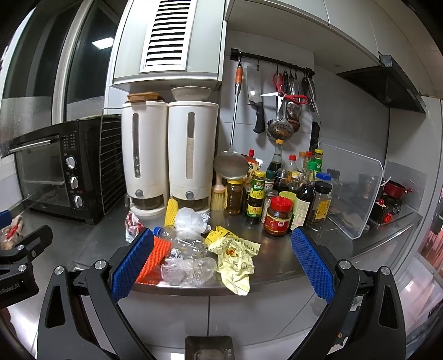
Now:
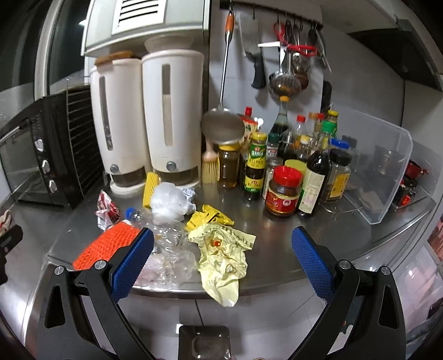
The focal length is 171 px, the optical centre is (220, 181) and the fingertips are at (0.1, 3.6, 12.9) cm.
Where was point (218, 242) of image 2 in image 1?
[231, 251]
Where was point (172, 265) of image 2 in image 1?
[199, 266]
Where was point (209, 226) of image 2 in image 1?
[225, 239]
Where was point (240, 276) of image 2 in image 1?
[251, 273]
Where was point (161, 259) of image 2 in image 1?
[190, 262]
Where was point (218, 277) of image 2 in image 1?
[234, 274]
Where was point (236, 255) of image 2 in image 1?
[246, 259]
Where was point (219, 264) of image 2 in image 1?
[236, 264]
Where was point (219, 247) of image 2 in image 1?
[232, 255]
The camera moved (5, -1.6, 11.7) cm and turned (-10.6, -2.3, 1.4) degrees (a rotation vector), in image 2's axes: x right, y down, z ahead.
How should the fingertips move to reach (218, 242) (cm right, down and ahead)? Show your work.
Match in image 1: (231, 251)
Lens distortion: too large to triangulate
Depth by eye ≈ 29.2 cm
Right of the camera ≈ -0.5 cm
Down from the camera ≈ 10.9 cm
Offset = (right, down, depth) - fingertips = (-0.5, 10.9, 29.2) - (0.1, 3.6, 12.9) = (-0.6, 7.3, 16.3) cm
Between the fingers? no
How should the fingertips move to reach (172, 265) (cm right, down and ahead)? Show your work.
Match in image 1: (199, 266)
Lens distortion: too large to triangulate
Depth by eye ≈ 24.6 cm
Right of the camera ≈ -7.8 cm
Down from the camera ≈ 13.6 cm
Offset = (right, down, depth) - fingertips = (-7.8, 13.6, 24.6) - (0.1, 3.6, 12.9) = (-7.9, 10.0, 11.7) cm
Between the fingers? no
